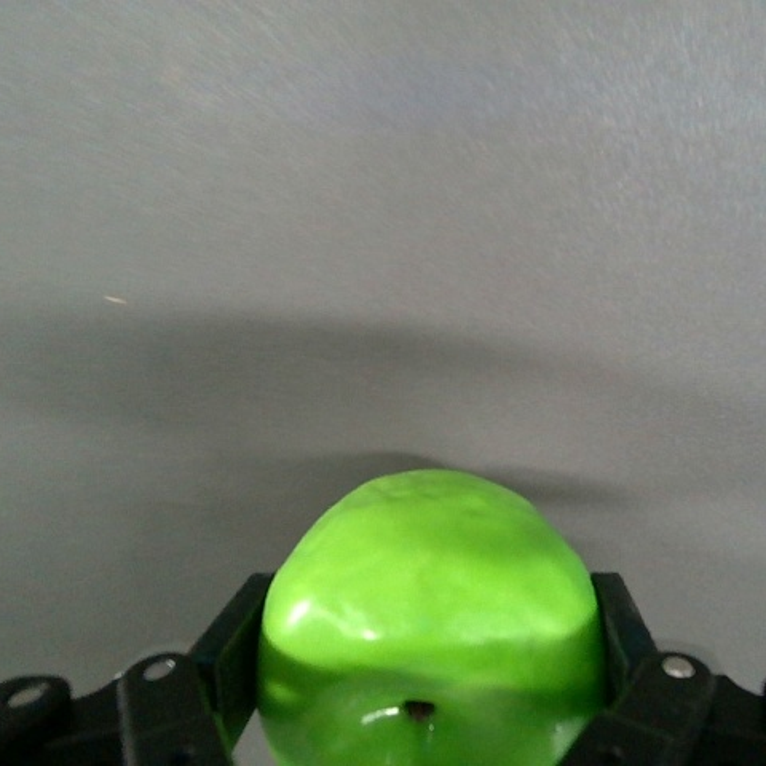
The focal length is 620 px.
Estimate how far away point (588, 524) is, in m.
0.192
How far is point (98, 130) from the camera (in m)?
0.165
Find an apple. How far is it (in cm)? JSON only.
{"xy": [433, 623], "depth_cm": 11.7}
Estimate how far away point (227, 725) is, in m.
0.120
